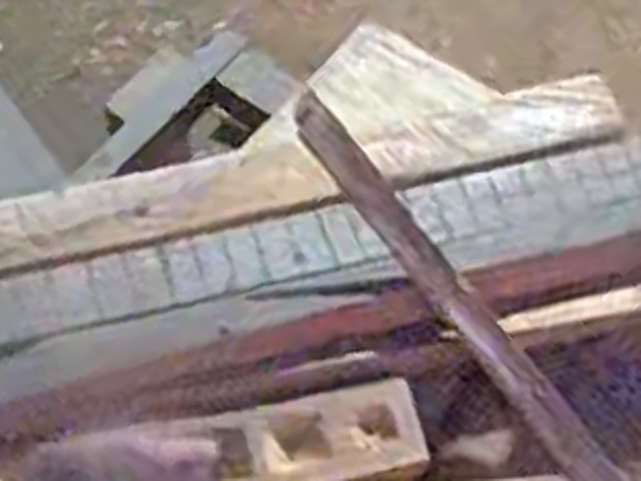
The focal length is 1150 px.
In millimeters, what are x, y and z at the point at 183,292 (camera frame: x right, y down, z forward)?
(-82, 31, 682)

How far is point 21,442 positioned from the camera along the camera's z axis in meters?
0.643

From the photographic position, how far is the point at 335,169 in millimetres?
658

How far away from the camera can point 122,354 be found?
0.649 meters

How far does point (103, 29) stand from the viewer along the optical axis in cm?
166.4

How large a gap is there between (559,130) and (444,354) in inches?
7.37

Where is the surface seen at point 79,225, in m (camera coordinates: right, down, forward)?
(-0.150, -0.010, 0.708)

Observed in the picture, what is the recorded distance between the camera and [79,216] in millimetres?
711

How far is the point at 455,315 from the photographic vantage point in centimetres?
66.5

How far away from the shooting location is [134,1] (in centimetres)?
167.7

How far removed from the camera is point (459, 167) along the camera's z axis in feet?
2.443

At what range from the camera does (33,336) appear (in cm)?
65.5

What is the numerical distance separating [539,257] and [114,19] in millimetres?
1105

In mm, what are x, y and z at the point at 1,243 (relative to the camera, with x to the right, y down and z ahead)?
(-196, 2, 697)
